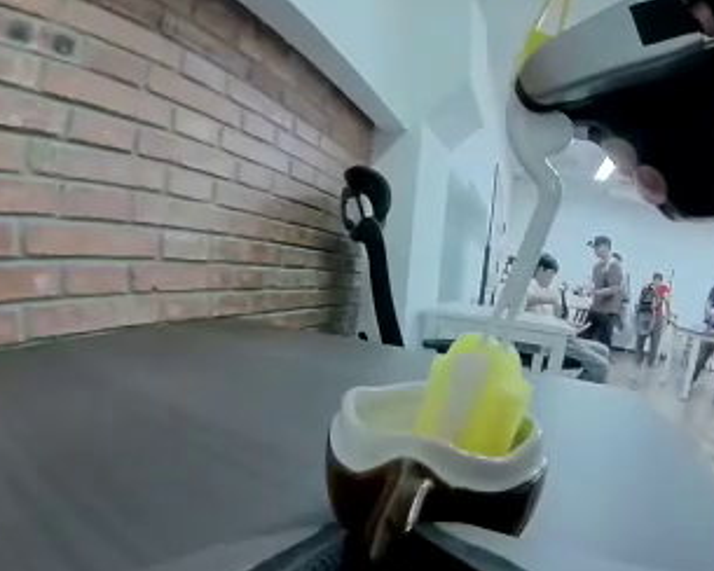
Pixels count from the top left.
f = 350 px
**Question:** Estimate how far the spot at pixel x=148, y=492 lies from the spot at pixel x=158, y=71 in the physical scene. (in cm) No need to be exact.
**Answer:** approximately 69 cm

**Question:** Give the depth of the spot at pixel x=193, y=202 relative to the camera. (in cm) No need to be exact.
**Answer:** approximately 68 cm

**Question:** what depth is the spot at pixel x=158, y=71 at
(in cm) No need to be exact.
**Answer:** approximately 57 cm

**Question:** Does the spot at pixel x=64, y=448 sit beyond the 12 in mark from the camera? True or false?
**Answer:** false

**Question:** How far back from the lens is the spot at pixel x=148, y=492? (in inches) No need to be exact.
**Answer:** approximately 6 in

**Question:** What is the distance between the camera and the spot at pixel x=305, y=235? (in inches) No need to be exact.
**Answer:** approximately 41 in

